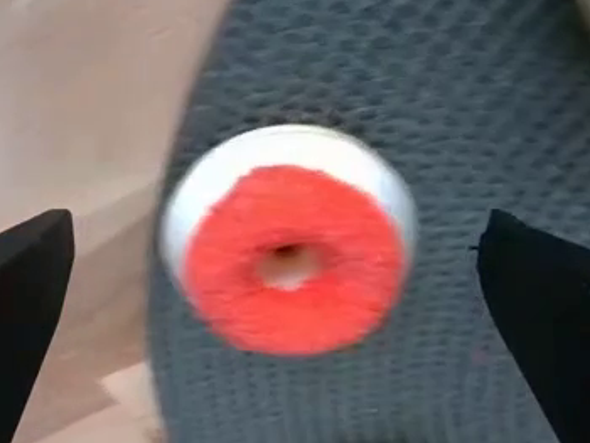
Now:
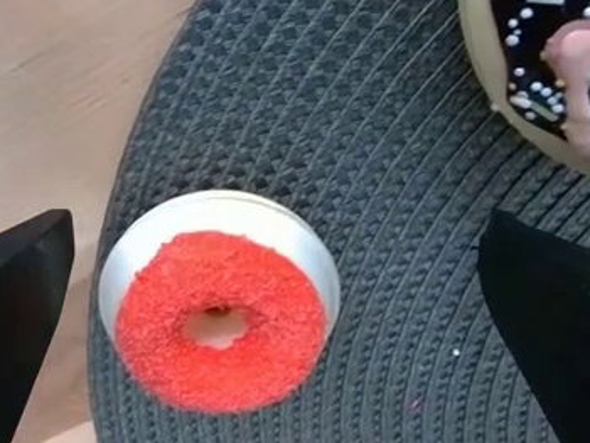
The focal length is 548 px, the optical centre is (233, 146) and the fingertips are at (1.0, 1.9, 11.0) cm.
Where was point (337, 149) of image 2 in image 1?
[419, 85]
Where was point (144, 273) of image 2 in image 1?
[216, 207]
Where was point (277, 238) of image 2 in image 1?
[357, 174]
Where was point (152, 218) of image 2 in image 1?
[223, 152]
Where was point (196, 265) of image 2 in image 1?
[272, 200]
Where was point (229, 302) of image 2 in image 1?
[305, 239]
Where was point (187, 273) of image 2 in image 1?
[262, 208]
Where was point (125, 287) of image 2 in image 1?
[194, 222]
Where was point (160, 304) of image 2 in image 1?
[233, 239]
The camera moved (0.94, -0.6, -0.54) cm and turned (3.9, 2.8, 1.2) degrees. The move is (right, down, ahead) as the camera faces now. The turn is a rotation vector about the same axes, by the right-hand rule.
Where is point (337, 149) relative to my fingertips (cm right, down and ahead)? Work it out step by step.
In image 1: (419, 85)
Lens distortion: small
Without the rotation = (419, 85) rotated by (-3.9, -2.8, -1.2) degrees = (388, 120)
Parallax in x = 388 − 337 = 51 px
Pixels from centre = 388 − 233 = 155 px
Depth = (focal length × move right − pixels from centre × move ahead) / parallax = (548 × 0.94 − 155 × (-0.54)) / 51 = (515.12 − (-83.7)) / 51 = 598.82 / 51 = 11.7 cm
Right of the camera = (x − centre x) × depth / focal length = (337 − 233) × 11.7 / 548 = 2.2 cm
Down from the camera = (y − centre y) × depth / focal length = (149 − 146) × 11.7 / 548 = 0.1 cm
From the fingertips = (right, down, depth) − fingertips = (2.2, 0.1, 11.7) − (1.0, 1.9, 11.0) = (1.2, -1.8, 0.7) cm
If I closed now, would that point be between the fingertips? maybe
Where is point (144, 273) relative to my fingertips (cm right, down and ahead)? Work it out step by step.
In image 1: (216, 207)
Lens distortion: small
Without the rotation = (216, 207) rotated by (-3.9, -2.8, -1.2) degrees = (191, 246)
Parallax in x = 191 − 144 = 47 px
Pixels from centre = 191 − 233 = -42 px
Depth = (focal length × move right − pixels from centre × move ahead) / parallax = (548 × 0.94 − (-42) × (-0.54)) / 47 = (515.12 − 22.68) / 47 = 492.44 / 47 = 10.5 cm
Right of the camera = (x − centre x) × depth / focal length = (144 − 233) × 10.5 / 548 = -1.7 cm
Down from the camera = (y − centre y) × depth / focal length = (273 − 146) × 10.5 / 548 = 2.4 cm
From the fingertips = (right, down, depth) − fingertips = (-1.7, 2.4, 10.5) − (1.0, 1.9, 11.0) = (-2.7, 0.5, -0.5) cm
If I closed now, would that point be between the fingertips? maybe
